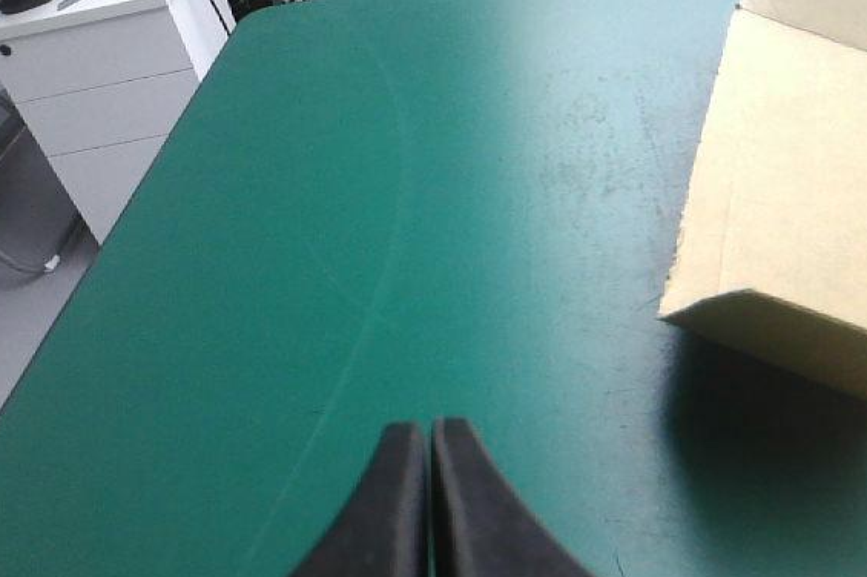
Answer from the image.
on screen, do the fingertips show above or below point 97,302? below
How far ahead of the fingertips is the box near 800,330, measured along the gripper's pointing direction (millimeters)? 154 millimeters
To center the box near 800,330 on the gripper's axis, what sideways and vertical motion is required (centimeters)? 14.0 centimeters right and 4.6 centimeters down
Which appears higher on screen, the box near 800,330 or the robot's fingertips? the box near 800,330
